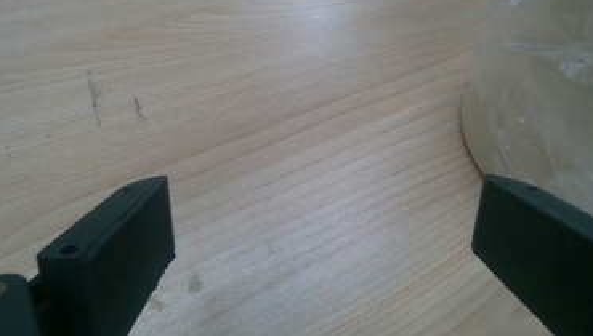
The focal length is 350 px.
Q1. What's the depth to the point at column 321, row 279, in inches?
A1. 5.8in

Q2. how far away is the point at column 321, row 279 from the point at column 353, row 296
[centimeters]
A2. 1.5cm

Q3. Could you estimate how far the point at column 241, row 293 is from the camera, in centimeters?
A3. 14.3cm

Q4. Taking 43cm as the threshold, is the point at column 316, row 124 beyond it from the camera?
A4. no

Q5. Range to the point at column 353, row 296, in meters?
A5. 0.146m

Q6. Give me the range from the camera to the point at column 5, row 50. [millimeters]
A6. 200mm

